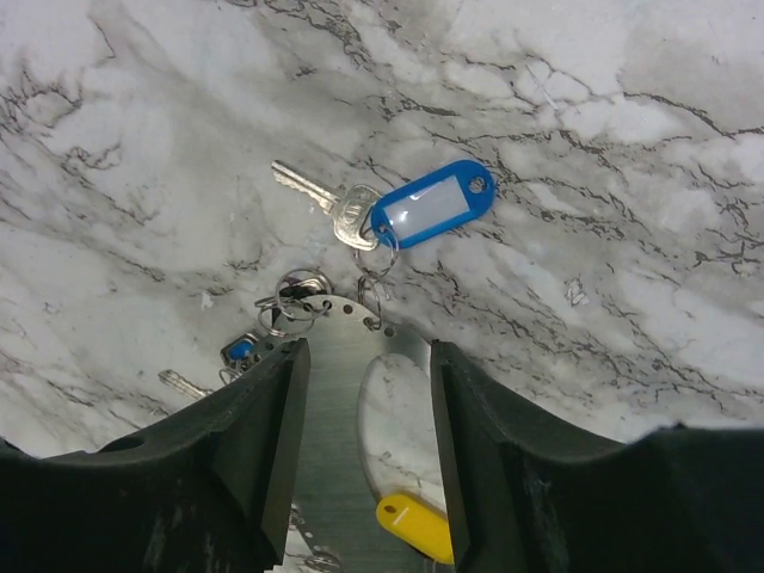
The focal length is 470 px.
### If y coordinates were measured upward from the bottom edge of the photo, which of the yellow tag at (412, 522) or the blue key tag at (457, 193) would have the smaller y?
The yellow tag

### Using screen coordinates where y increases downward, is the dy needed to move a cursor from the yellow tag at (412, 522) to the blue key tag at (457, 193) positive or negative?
Negative

